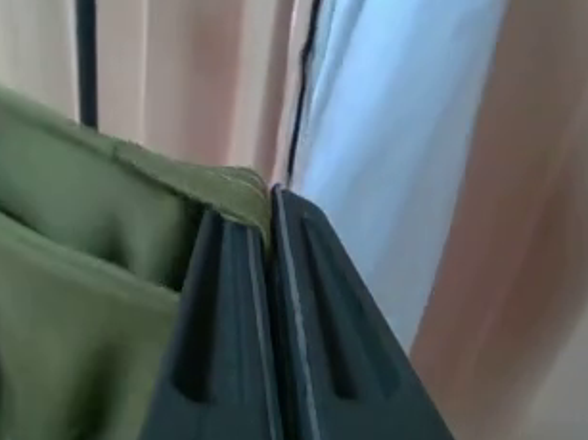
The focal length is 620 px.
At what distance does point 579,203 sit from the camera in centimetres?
55.0

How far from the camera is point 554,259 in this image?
58.4 centimetres

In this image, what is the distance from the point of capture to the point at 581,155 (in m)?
0.533

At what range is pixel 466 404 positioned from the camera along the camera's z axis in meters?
0.722
